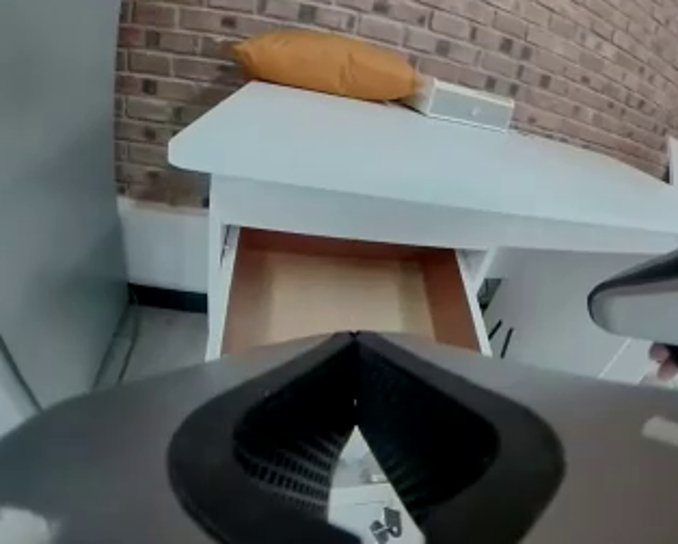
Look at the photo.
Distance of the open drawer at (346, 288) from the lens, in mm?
471 millimeters.
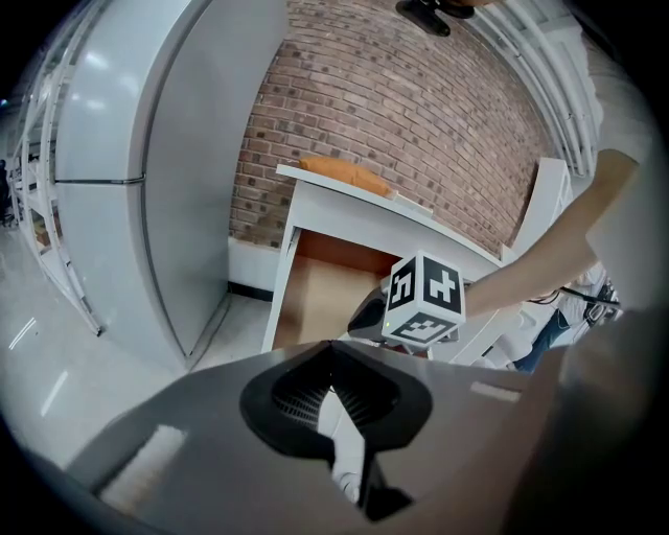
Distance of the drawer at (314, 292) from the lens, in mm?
366 millimeters.
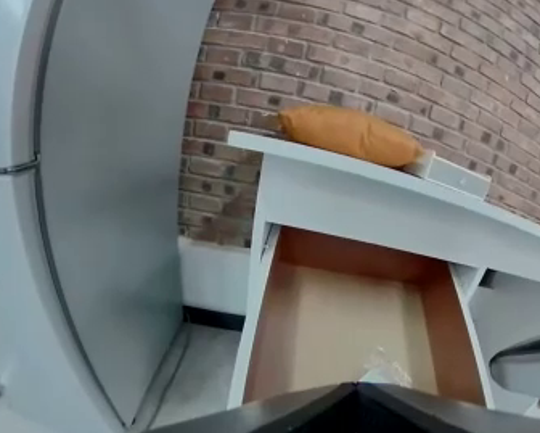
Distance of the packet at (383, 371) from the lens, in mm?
271 millimeters.
